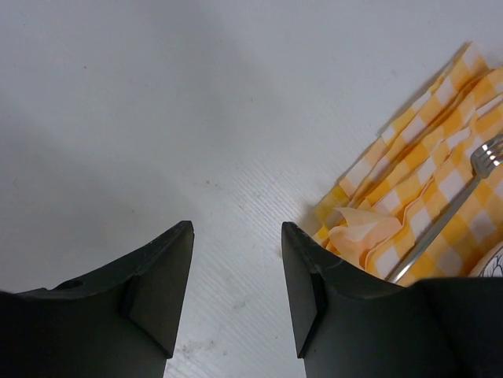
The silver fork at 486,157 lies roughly 27.0cm from the fingertips.
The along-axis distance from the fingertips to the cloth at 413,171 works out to 10.0cm.
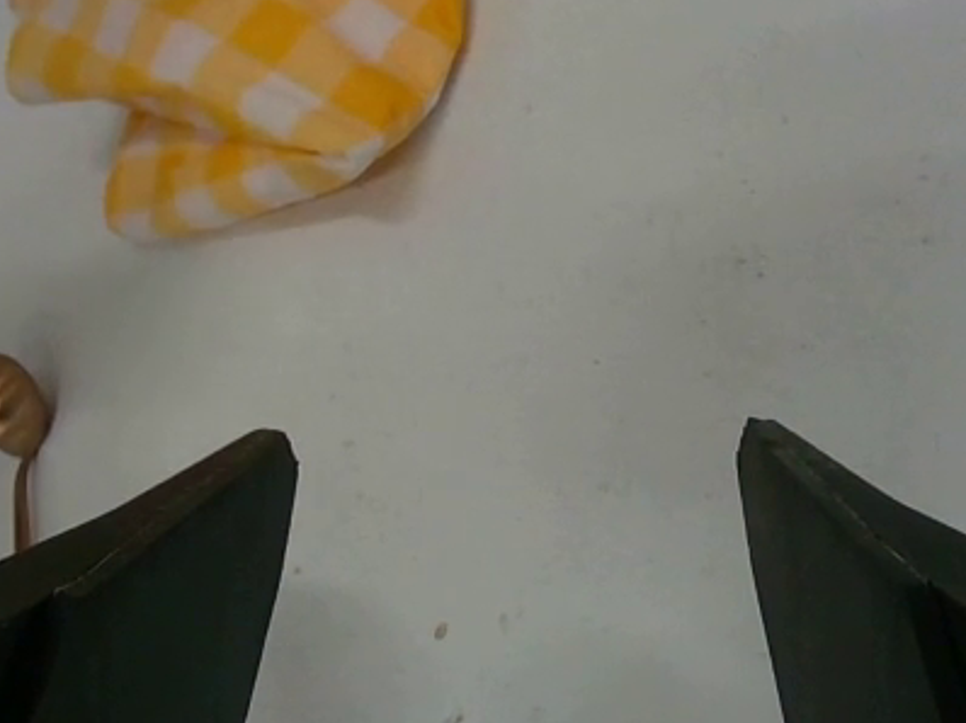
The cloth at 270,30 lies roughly 26.2cm from the fingertips.
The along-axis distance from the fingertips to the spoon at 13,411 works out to 17.8cm.
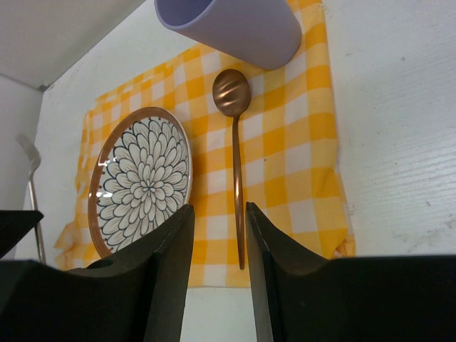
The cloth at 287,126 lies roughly 14.1cm from the fingertips.
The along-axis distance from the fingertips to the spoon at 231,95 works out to 17.8cm.
